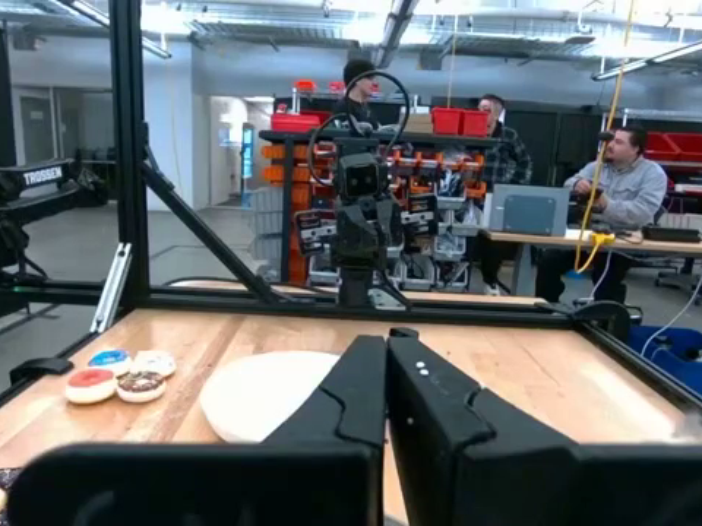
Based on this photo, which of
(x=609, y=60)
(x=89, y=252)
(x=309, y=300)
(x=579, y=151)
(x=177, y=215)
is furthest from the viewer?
(x=609, y=60)

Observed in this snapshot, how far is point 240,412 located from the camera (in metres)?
0.46

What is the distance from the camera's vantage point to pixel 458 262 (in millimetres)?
2322

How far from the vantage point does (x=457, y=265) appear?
2.33m

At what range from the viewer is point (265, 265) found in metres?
2.75

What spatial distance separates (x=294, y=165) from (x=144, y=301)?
1.99 metres

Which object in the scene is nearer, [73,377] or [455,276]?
[73,377]

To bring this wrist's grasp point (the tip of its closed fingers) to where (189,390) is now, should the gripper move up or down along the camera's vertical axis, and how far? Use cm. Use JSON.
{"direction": "down", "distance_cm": 12.1}

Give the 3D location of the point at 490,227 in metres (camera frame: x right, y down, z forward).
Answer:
(0.685, -0.175, 2.354)

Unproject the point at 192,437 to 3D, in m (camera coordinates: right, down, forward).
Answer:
(-0.145, 0.160, 0.430)

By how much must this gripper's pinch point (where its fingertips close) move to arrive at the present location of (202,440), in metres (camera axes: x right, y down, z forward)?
(-0.143, 0.143, 0.319)

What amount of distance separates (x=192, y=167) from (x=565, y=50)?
3.83 meters

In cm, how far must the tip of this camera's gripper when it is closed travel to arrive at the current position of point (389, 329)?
63.7

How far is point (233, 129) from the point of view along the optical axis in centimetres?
494.9

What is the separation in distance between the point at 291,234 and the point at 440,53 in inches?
121.37

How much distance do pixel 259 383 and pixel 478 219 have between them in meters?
2.00

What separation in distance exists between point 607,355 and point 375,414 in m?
0.72

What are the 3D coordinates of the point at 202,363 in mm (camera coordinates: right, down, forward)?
(-185, 125, 585)

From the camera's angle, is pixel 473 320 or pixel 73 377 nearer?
pixel 73 377

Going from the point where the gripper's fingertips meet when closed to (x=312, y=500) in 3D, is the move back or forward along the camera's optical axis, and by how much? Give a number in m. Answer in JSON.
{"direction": "back", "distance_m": 0.075}

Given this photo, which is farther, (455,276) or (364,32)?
(364,32)

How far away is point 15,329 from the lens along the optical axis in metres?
2.60

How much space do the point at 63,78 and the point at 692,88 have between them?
6.31m

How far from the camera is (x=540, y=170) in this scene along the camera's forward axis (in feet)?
13.71

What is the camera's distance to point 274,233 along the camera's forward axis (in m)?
2.73

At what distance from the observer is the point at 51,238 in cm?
353.8

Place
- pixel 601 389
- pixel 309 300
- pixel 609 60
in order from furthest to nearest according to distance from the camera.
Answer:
pixel 609 60
pixel 309 300
pixel 601 389
